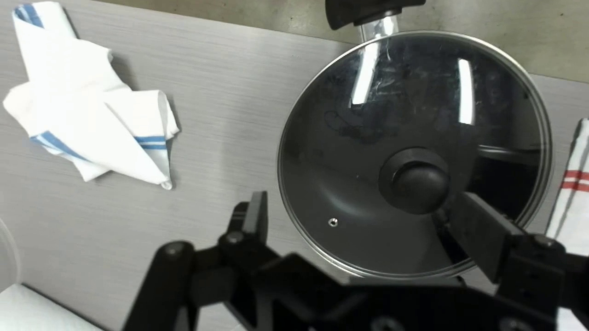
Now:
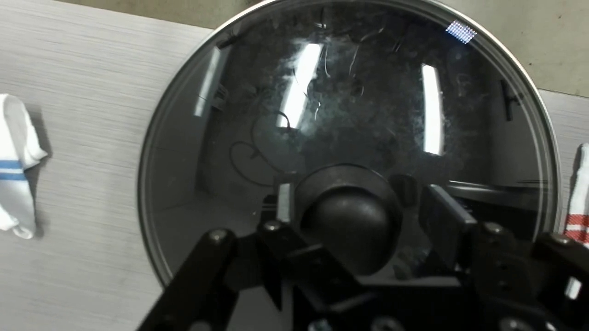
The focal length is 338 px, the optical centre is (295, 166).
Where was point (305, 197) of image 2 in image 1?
[390, 167]
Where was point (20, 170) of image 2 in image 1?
[164, 142]
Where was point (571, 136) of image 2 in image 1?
[573, 112]
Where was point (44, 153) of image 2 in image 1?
[178, 129]
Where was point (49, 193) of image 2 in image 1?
[180, 157]
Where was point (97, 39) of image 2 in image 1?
[212, 43]
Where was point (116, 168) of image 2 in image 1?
[228, 139]
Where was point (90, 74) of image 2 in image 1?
[208, 70]
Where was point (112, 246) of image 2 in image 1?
[226, 195]
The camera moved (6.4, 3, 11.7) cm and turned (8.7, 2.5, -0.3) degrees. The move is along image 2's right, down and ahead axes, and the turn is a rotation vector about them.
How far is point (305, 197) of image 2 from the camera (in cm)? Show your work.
Same point in image 1: (390, 167)
Lens distortion: small
Without the rotation = (390, 167) rotated by (-8.7, -2.5, 0.3) degrees = (375, 219)
Parallax in x = 375 - 305 = 70 px
Pixels from centre = 375 - 295 = 80 px
Depth = (focal length * move right - pixels from centre * move ahead) / parallax = (338 * 6.4 - 80 * 11.7) / 70 = (2163.2 - 936) / 70 = 1227.2 / 70 = 17.5 cm
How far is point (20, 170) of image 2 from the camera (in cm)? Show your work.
Same point in image 1: (164, 142)
Lens distortion: small
Without the rotation = (164, 142) rotated by (-8.7, -2.5, 0.3) degrees = (147, 193)
Parallax in x = 147 - 20 = 127 px
Pixels from centre = 147 - 295 = -148 px
Depth = (focal length * move right - pixels from centre * move ahead) / parallax = (338 * 6.4 - (-148) * 11.7) / 127 = (2163.2 - (-1731.6)) / 127 = 3894.8 / 127 = 30.7 cm
